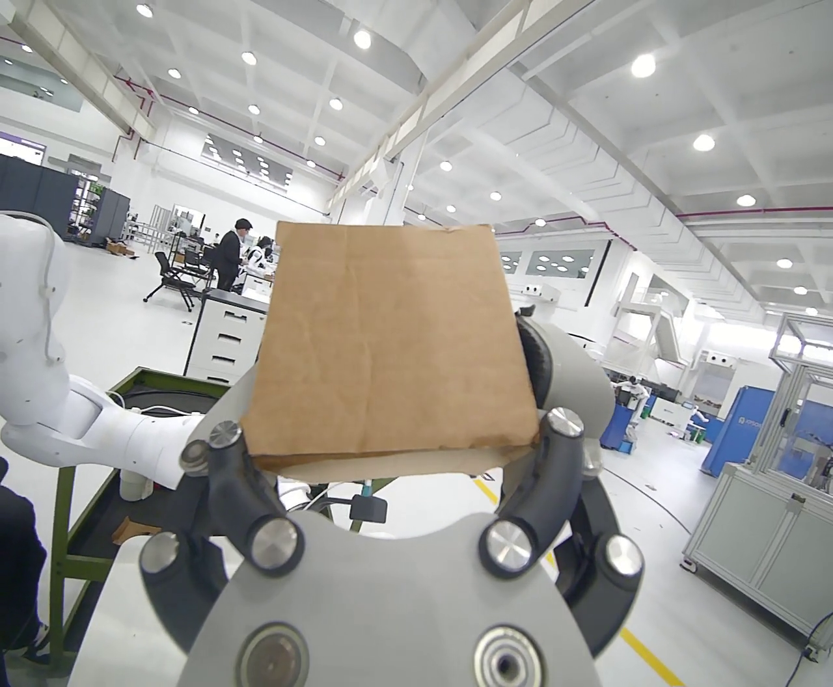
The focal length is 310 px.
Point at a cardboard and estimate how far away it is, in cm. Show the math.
Position in the image: (392, 365)
Opposite edges: (260, 351), (523, 355)
Span in the image = √((523 − 260)² + (355 − 351)²) = 263 px
Physical span ≈ 7.5 cm
Depth = focal length × physical span / span in the image = 310 × 7.5 / 263 = 8.8 cm
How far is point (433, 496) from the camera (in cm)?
223.3
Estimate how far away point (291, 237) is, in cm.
10.9
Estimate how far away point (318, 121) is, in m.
5.799
